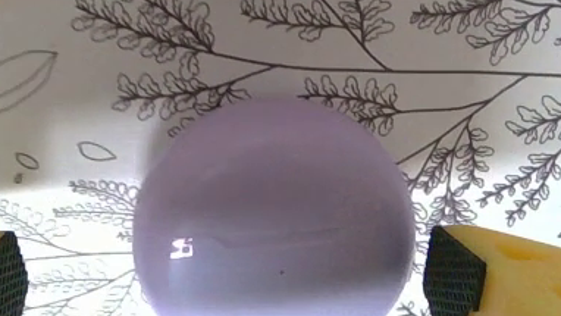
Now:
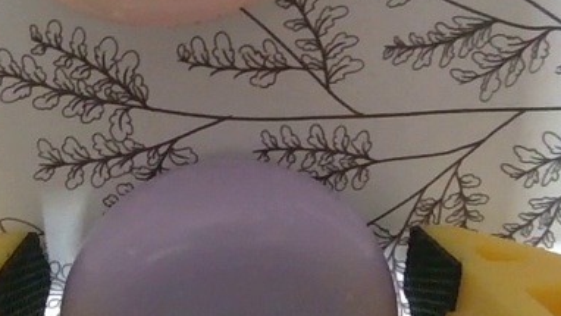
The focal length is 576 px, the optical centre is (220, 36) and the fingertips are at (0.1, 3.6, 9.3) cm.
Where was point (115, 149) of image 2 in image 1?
[182, 86]
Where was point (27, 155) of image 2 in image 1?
[108, 87]
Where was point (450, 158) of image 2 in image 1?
[462, 112]
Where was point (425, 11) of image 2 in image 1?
out of view
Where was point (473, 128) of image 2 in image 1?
[483, 88]
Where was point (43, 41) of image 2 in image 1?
out of view
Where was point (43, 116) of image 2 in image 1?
[125, 55]
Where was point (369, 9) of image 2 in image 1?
out of view
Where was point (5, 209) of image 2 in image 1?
[85, 134]
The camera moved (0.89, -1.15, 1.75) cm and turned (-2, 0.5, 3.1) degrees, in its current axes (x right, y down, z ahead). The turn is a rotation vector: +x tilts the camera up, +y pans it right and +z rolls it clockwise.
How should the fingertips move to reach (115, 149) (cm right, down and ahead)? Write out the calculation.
In image 1: (182, 86)
Lens distortion: small
Without the rotation = (182, 86) rotated by (2, -0.5, -3.1) degrees = (179, 68)
Disparity in y = 68 - 149 = -81 px
Pixels from centre = 68 - 36 = 32 px
Depth = (focal length * move down - pixels from centre * move ahead) / disparity = (576 * (-1.15) - 32 * 1.75) / (-81) = (-662.4 - 56) / (-81) = -718.4 / (-81) = 8.9 cm
Right of the camera = (x - centre x) * depth / focal length = (115 - 220) * 8.9 / 576 = -1.6 cm
Down from the camera = (y - centre y) * depth / focal length = (149 - 36) * 8.9 / 576 = 1.7 cm
Offset = (right, down, depth) - fingertips = (-1.6, 1.7, 8.9) - (0.1, 3.6, 9.3) = (-1.7, -1.9, -0.4) cm
If I closed now, would that point be between the fingertips? no
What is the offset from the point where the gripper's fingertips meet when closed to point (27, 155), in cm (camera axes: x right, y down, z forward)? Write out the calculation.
In image 1: (108, 87)
Lens distortion: small
Without the rotation = (108, 87) rotated by (2, -0.5, -3.1) degrees = (105, 73)
Disparity in y = 73 - 155 = -82 px
Pixels from centre = 73 - 36 = 37 px
Depth = (focal length * move down - pixels from centre * move ahead) / disparity = (576 * (-1.15) - 37 * 1.75) / (-82) = (-662.4 - 64.75) / (-82) = -727.15 / (-82) = 8.9 cm
Right of the camera = (x - centre x) * depth / focal length = (27 - 220) * 8.9 / 576 = -3.0 cm
Down from the camera = (y - centre y) * depth / focal length = (155 - 36) * 8.9 / 576 = 1.8 cm
Offset = (right, down, depth) - fingertips = (-3.0, 1.8, 8.9) - (0.1, 3.6, 9.3) = (-3.1, -1.8, -0.4) cm
If I closed now, would that point be between the fingertips? maybe
